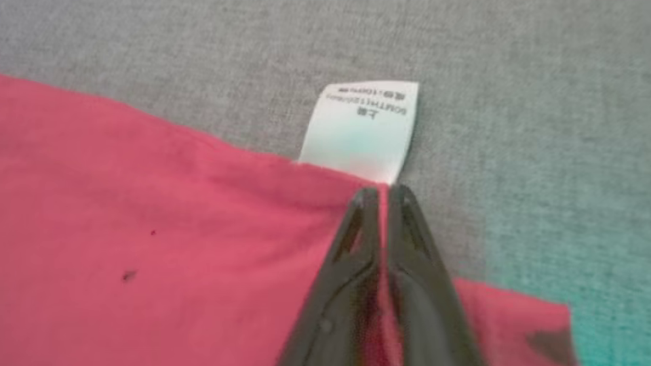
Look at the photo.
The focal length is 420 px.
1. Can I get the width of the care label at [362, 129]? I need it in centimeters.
around 2.8 cm
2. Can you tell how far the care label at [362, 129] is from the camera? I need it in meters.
around 0.111 m
